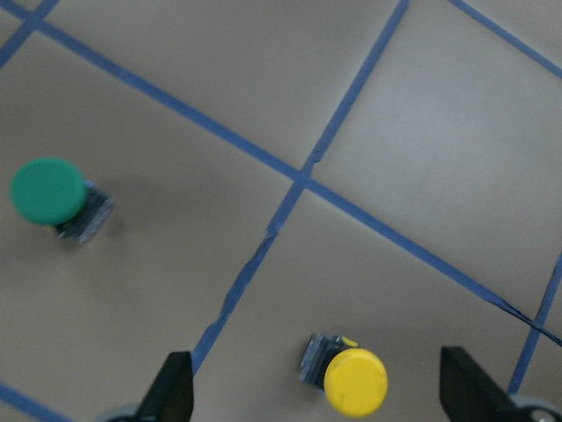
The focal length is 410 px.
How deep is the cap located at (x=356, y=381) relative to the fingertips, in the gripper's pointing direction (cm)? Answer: 6.7
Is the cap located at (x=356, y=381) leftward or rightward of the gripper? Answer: right
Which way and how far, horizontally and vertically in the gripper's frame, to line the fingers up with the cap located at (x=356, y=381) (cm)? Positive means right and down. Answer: [3.0, 4.7]
